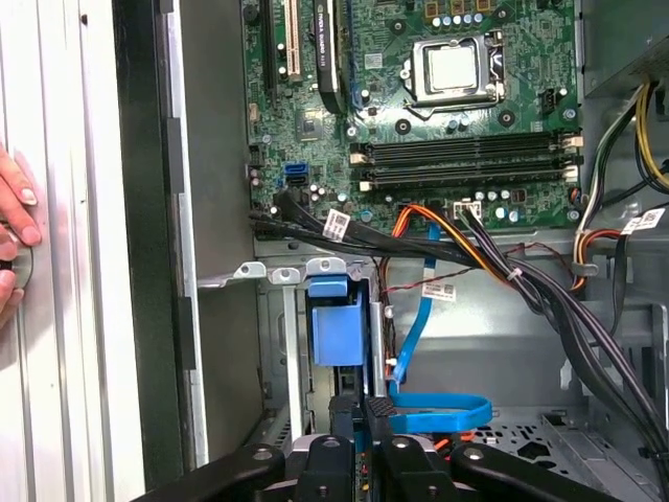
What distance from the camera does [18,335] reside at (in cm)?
38.5

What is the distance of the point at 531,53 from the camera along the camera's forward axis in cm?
30.0

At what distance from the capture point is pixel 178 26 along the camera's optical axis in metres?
0.176

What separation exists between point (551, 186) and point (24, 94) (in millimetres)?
460

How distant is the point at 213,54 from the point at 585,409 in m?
0.368

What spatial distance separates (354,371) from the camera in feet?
0.615

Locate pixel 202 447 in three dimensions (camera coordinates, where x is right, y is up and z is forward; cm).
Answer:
(-5.8, -8.4, 18.2)

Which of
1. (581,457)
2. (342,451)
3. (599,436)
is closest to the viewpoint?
(342,451)

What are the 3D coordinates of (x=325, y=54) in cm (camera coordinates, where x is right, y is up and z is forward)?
(-0.4, 12.3, 25.0)

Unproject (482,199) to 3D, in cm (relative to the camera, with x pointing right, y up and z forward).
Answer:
(11.0, 4.2, 30.3)

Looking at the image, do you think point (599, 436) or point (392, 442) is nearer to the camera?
point (392, 442)

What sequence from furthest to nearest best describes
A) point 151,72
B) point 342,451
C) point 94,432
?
1. point 94,432
2. point 151,72
3. point 342,451

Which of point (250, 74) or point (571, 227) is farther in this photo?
point (250, 74)

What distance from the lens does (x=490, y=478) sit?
9.9cm

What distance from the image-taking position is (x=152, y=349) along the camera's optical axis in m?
0.176

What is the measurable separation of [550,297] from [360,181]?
0.148 metres

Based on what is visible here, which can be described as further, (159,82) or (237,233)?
(237,233)

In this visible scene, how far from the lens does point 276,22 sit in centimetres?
31.6

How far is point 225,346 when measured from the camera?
265 millimetres

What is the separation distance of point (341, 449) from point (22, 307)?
15.77 inches

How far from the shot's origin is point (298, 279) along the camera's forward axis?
182 mm

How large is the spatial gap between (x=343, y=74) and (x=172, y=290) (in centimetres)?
17.6
